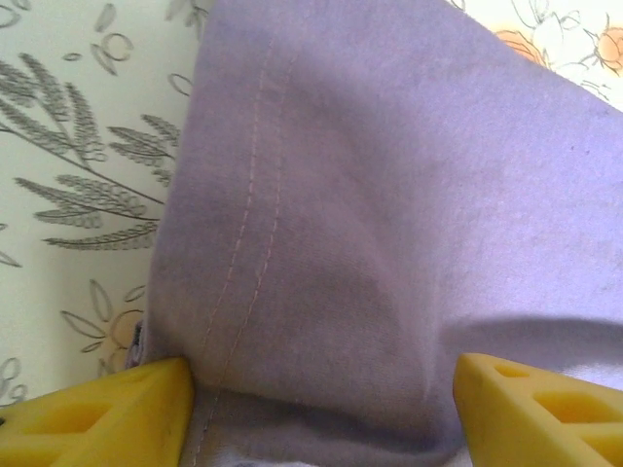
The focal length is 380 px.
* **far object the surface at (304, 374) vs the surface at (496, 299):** the surface at (496, 299)
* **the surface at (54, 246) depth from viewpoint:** 9 cm
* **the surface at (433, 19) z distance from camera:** 11 cm
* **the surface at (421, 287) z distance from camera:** 11 cm
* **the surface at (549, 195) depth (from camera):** 13 cm
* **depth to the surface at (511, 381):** 7 cm
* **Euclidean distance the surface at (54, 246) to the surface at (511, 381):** 10 cm
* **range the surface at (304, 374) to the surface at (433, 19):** 11 cm
